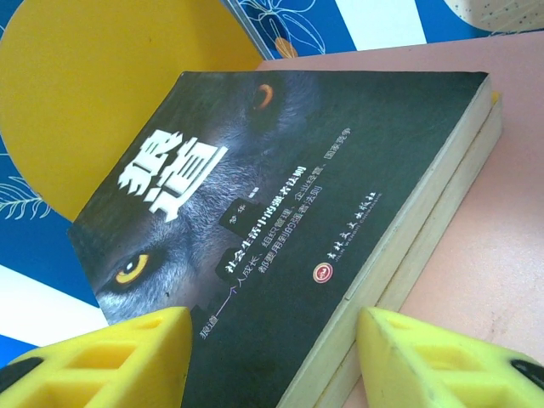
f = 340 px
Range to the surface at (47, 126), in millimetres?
Roughly 207 millimetres from the viewpoint.
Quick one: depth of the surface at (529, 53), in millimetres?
About 137 millimetres from the camera.
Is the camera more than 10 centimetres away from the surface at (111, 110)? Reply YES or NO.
YES
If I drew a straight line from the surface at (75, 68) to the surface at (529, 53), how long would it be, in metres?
Looks like 0.241 metres.
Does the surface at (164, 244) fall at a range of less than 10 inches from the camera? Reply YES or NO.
YES
